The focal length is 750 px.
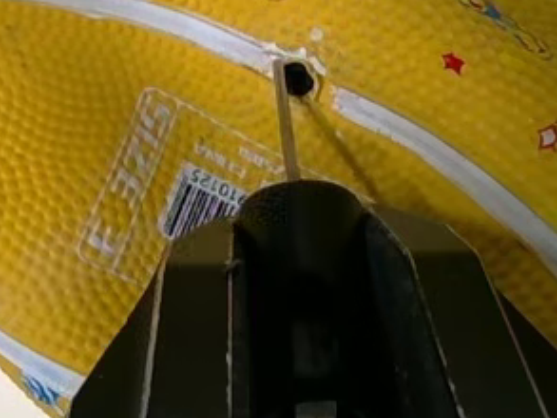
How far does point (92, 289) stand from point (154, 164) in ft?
0.077

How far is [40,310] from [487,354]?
0.238 ft

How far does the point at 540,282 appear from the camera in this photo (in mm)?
97

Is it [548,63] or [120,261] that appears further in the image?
[120,261]

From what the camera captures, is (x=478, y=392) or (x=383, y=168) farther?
(x=383, y=168)

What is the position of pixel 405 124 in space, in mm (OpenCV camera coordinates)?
(19, -13, 111)

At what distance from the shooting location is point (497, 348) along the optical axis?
70 mm

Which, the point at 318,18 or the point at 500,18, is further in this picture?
the point at 318,18

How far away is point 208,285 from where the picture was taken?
7.8 centimetres

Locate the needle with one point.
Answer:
(288, 128)

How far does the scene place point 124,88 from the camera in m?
0.125

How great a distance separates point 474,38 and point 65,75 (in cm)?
6.6

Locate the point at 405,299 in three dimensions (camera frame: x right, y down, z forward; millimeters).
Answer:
(13, 9, 79)

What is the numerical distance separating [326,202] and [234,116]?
0.127 feet

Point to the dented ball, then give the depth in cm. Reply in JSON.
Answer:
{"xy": [417, 25], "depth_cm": 10.7}

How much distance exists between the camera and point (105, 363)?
7.0 cm

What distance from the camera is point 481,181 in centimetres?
10.4

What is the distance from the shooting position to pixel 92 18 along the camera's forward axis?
0.402 feet

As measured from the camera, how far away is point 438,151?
0.355 feet
